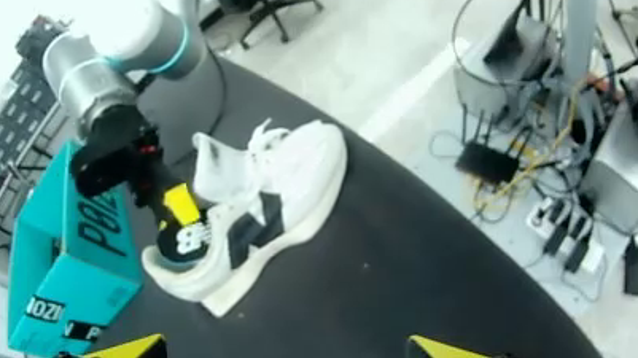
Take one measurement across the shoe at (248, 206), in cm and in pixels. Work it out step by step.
Real span ≈ 24.3 cm
Edge pixels: (204, 305), (283, 129)
Span in pixels = sqrt((283 - 204)^2 + (305 - 129)^2) = 193 px
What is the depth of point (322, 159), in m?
0.381
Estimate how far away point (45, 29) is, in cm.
177.3
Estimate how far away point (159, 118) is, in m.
0.774
